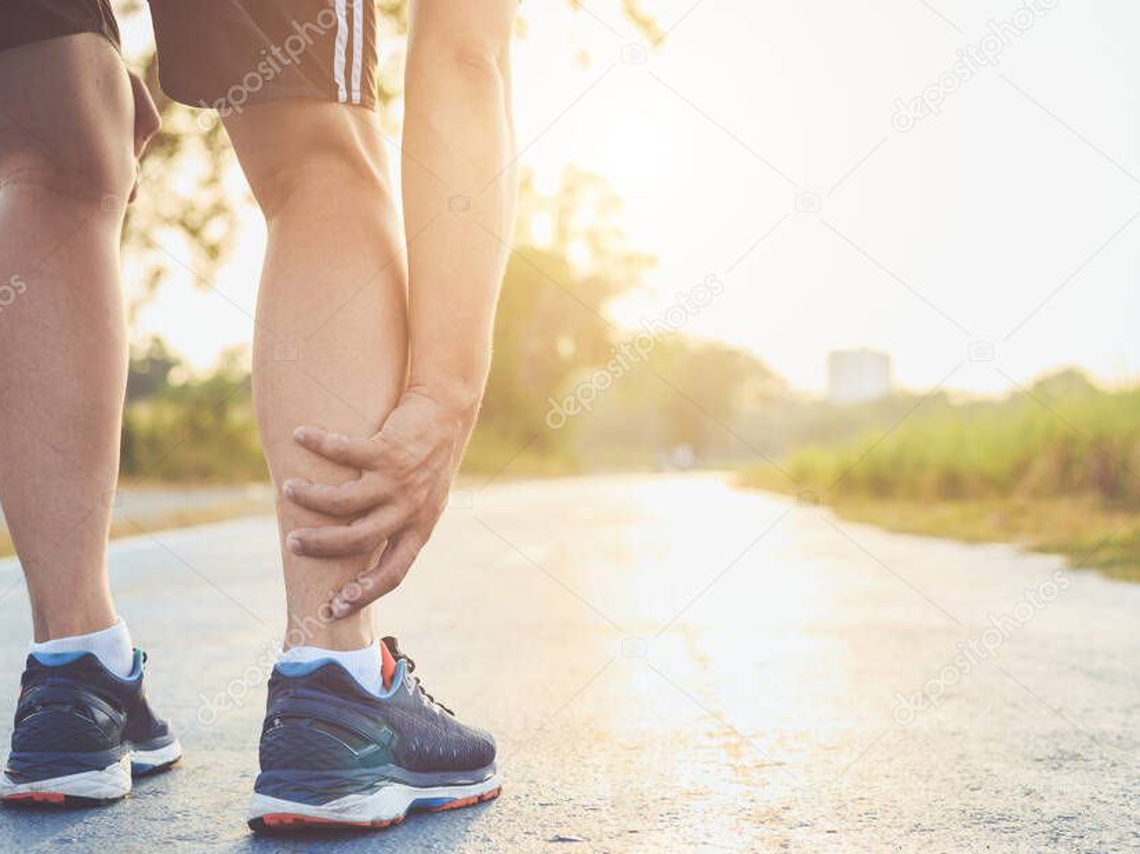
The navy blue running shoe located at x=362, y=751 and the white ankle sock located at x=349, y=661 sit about 6.8 cm from each other.
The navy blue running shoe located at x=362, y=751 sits 129.6 cm from the camera.
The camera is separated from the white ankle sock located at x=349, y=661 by 131.5 cm.
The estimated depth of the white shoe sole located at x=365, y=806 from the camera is 127.8 cm.
